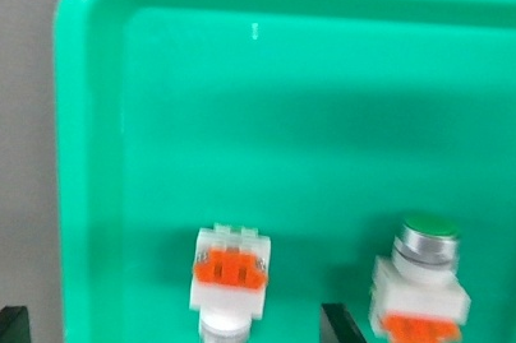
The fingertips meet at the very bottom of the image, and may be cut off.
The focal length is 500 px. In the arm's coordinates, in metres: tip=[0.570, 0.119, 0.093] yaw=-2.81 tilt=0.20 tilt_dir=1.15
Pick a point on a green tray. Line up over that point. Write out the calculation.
Green tray: at (308, 101)
Where the gripper would land: (212, 232)
Gap right in the image ≈ 0.046 m
Gap up in the image ≈ 0.064 m
Image right, in the arm's axes = (cos(yaw), sin(yaw)) = (cos(-2.81), sin(-2.81)) = (-0.946, -0.326)
Image up, in the arm's axes = (-sin(yaw), cos(yaw)) = (0.326, -0.946)
Move = gap right × image right + gap up × image up = 0.046 × (-0.946, -0.326) + 0.064 × (0.326, -0.946) = (-0.023, -0.076) m
Target = tip + move = (0.570, 0.119) + (-0.023, -0.076) = (0.547, 0.043) m
Length of the move = √((-0.023)² + (-0.076)²) = 0.079 m
Lined up before the move (within 0.02 m)? 0.079 ≥ 0.02, so no
